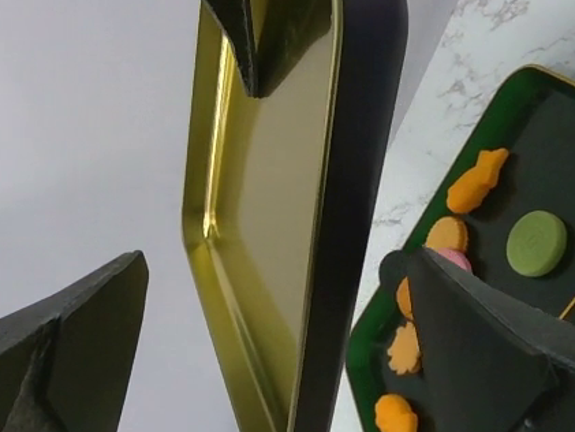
**Roughly how far is pixel (108,419) from pixel (246,120) in the actual scene, in cm?**
15.7 cm

**Give me the range from the camera to pixel (0,101). [cm]**
55.7 cm

**Guess how far pixel (108,419) is from the lens. [cm]**
11.6 cm

**What depth does the camera see pixel (168,99) at, in cm?**
59.0 cm

**Which object has the greater depth, pixel (458,341) or pixel (377,424)?**
pixel (377,424)

**Estimate the distance between the camera and pixel (246,120). [cm]**
24.5 cm

**Distance of pixel (0,101) relative to pixel (4,174), in cm?**
8.0 cm

**So how far away from us is pixel (4,174) in this picture, in cm?**
58.5 cm

